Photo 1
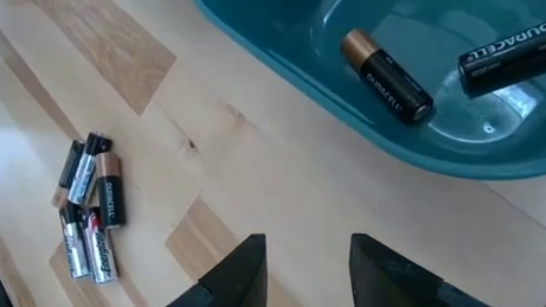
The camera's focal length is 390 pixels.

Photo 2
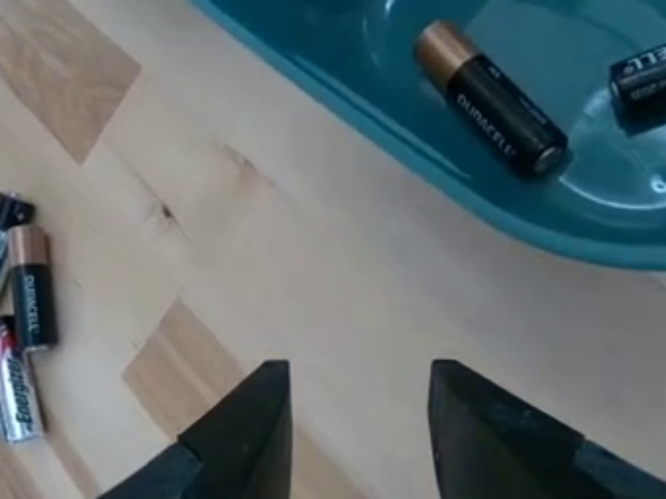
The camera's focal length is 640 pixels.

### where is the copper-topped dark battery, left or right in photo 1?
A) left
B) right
B

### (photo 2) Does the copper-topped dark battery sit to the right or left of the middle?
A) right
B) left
A

